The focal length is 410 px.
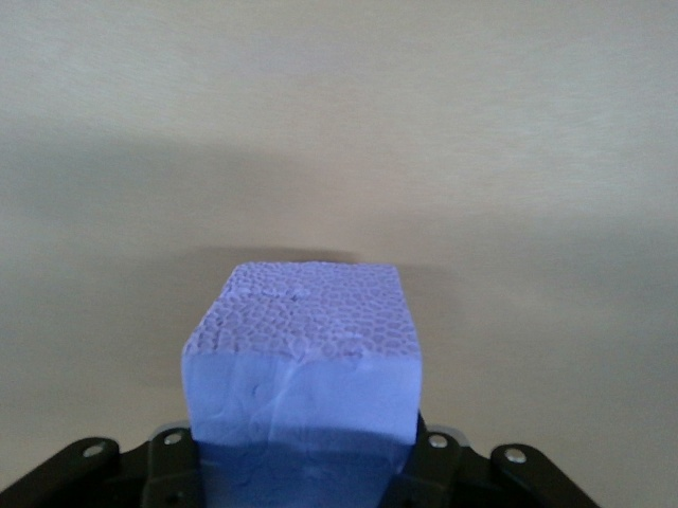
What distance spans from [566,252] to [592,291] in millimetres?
23

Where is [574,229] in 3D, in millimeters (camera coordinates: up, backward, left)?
(13, -177, -101)

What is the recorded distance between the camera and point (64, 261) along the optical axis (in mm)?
184

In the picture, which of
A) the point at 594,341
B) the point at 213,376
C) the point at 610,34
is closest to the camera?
the point at 213,376

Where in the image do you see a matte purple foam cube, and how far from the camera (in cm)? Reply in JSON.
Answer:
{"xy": [302, 365], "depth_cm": 9.9}

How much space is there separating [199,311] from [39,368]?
8.7 centimetres

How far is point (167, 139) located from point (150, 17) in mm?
46

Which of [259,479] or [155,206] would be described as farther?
[155,206]

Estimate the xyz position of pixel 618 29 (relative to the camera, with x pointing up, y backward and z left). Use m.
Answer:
(0.089, -0.158, -0.107)

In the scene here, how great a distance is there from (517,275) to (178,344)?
0.160 meters

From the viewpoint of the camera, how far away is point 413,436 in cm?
10.7

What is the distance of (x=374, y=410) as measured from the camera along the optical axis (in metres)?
0.104

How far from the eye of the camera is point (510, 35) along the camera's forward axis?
0.521 feet

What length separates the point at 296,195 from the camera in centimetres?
17.5

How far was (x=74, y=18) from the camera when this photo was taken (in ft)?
0.521

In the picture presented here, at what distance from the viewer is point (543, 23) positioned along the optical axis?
15.8 centimetres

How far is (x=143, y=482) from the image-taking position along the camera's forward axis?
103 millimetres

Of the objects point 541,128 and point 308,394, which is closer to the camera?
point 308,394
